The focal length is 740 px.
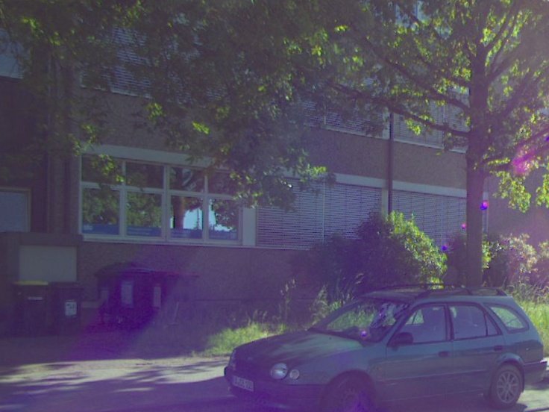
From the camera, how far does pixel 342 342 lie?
7785mm

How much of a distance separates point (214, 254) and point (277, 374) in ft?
46.9

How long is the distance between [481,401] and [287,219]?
1450cm

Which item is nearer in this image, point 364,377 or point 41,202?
point 364,377

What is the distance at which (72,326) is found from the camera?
51.2ft

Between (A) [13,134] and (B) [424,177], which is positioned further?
(B) [424,177]

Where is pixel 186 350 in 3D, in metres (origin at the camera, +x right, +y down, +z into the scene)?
(-1.42, 2.32, 12.54)

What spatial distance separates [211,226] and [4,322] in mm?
9298

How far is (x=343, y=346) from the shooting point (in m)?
7.63

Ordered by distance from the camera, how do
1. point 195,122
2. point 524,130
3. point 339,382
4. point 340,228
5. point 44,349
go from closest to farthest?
point 339,382 → point 195,122 → point 44,349 → point 524,130 → point 340,228

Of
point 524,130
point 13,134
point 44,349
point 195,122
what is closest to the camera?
point 195,122

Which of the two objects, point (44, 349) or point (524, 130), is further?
point (524, 130)

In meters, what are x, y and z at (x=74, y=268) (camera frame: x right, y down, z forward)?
(-4.94, 1.56, 19.76)

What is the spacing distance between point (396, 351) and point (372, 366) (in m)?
0.36

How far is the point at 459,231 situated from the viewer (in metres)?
22.2

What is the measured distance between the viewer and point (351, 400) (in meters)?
7.59

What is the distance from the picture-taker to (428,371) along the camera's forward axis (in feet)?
26.6

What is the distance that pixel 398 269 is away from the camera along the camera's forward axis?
17.3 m

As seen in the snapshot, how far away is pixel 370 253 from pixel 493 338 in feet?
31.6

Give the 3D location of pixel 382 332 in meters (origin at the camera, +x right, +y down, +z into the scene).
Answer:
(1.21, 1.36, 8.15)

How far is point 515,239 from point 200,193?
10580 mm

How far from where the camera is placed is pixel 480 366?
8.59 metres

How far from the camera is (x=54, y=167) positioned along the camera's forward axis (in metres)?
19.7
